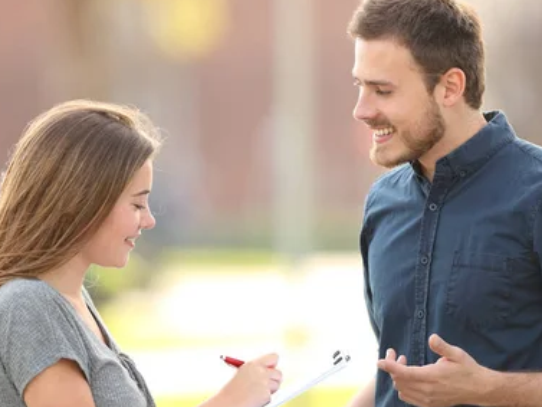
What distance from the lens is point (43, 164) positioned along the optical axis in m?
7.16

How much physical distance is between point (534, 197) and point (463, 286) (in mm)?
278

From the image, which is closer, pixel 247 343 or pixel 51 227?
pixel 51 227

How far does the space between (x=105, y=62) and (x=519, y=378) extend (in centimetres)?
3899

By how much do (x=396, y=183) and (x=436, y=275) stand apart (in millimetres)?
723

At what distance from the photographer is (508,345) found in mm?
7560

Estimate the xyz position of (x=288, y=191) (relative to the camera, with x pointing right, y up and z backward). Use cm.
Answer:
(10, 7, -1936)

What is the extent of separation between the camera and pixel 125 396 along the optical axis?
7.15 metres

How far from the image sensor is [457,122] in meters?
8.03

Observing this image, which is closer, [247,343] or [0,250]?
[0,250]

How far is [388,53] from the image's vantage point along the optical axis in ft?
26.0

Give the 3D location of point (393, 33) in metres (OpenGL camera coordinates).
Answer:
(0.30, 0.41, -7.92)

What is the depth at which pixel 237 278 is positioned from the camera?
65247 mm

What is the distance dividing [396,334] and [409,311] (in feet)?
0.39

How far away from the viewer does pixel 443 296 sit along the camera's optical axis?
25.4ft

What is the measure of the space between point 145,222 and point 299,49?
11318 millimetres

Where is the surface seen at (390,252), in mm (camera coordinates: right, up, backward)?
(297, -122, -8149)

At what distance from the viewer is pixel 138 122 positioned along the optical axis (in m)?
7.51

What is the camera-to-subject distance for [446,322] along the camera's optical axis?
769 centimetres

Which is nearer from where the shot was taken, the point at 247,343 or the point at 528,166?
the point at 528,166

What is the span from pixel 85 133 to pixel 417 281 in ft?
3.42
